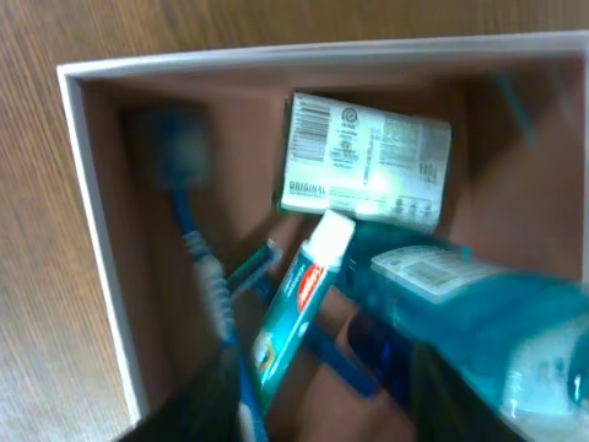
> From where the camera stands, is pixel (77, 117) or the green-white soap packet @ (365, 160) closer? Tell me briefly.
pixel (77, 117)
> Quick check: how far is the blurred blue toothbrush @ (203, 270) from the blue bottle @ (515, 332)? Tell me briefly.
That's roughly 14.6 centimeters.
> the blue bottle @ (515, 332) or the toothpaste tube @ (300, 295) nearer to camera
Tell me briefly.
I'd say the blue bottle.
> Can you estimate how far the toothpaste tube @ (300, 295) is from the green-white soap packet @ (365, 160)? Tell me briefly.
roughly 7.2 centimeters
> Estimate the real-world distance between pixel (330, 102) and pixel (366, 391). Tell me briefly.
About 16.9 centimeters.
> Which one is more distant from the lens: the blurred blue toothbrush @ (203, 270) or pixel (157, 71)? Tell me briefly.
It's the blurred blue toothbrush @ (203, 270).
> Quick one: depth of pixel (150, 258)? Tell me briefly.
Roughly 20.0 centimeters.
